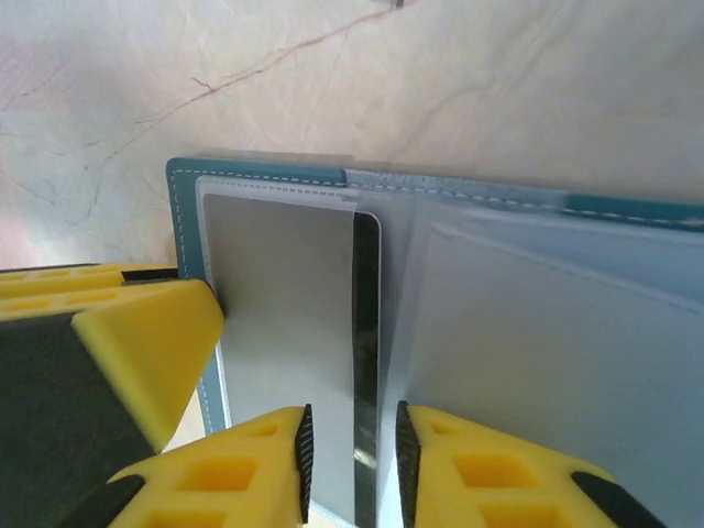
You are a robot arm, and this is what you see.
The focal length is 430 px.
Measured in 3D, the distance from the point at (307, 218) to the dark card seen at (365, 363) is 1.5 in.
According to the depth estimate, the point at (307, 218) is 4.0 in from the camera.
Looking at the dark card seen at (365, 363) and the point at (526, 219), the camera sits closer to the point at (526, 219).
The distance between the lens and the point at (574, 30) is 2.5 in.
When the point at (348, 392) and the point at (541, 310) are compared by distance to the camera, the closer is the point at (541, 310).
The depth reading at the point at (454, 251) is 3.4 in.
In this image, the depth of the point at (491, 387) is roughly 3.5 in.
